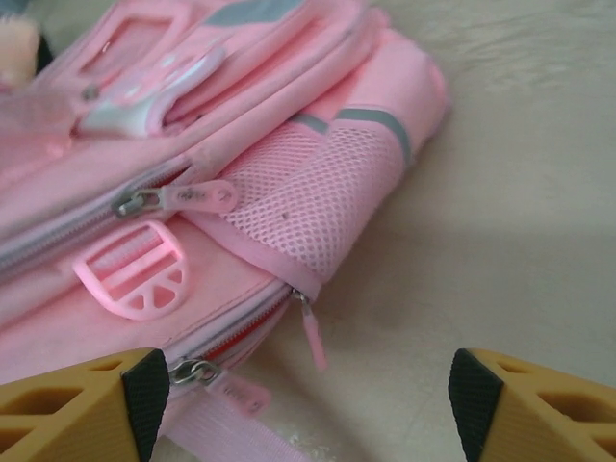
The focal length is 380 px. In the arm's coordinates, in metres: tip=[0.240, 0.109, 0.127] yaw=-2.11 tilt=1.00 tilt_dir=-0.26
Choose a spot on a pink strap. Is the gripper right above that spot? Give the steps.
Pink strap: pixel (234, 440)
Going straight down, the gripper lands at: (401, 393)
Gap right in the picture ≈ -0.083 m
Gap up in the picture ≈ -0.021 m
Picture right, in the arm's axes = (cos(yaw), sin(yaw)) = (cos(-2.11), sin(-2.11)) = (-0.513, -0.858)
Picture up, in the arm's axes = (-sin(yaw), cos(yaw)) = (0.858, -0.513)
Move = gap right × picture right + gap up × picture up = -0.083 × (-0.513, -0.858) + (-0.021) × (0.858, -0.513) = (0.025, 0.082) m
Goal = tip + move = (0.240, 0.109) + (0.025, 0.082) = (0.265, 0.191) m
Length of the move = √(0.025² + 0.082²) = 0.086 m
Lined up (within 0.02 m)? 0.086 ≥ 0.02, so no
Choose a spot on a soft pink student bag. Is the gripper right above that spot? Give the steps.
Soft pink student bag: pixel (229, 141)
Going straight down, the gripper lands at: (401, 393)
Gap right in the picture ≈ -0.048 m
Gap up in the picture ≈ 0.102 m
Picture right, in the arm's axes = (cos(yaw), sin(yaw)) = (cos(-2.11), sin(-2.11)) = (-0.513, -0.858)
Picture up, in the arm's axes = (-sin(yaw), cos(yaw)) = (0.858, -0.513)
Move = gap right × picture right + gap up × picture up = -0.048 × (-0.513, -0.858) + 0.102 × (0.858, -0.513) = (0.112, -0.011) m
Goal = tip + move = (0.240, 0.109) + (0.112, -0.011) = (0.352, 0.098) m
Length of the move = √(0.112² + (-0.011)²) = 0.113 m
Lined up (within 0.02 m)? 0.113 ≥ 0.02, so no
